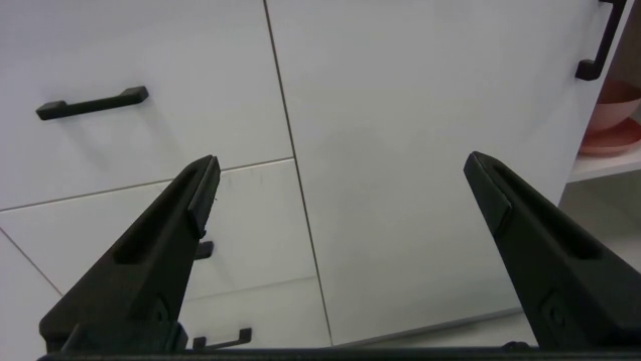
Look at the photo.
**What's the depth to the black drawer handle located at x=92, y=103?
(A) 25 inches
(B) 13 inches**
B

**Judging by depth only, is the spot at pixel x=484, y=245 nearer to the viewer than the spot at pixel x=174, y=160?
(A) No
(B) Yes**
A

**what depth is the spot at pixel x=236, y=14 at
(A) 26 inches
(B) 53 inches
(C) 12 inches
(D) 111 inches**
C

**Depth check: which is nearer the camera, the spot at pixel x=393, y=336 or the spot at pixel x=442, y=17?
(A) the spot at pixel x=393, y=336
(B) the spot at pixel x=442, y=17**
B

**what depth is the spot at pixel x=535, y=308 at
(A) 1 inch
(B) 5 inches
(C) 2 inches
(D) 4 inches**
D

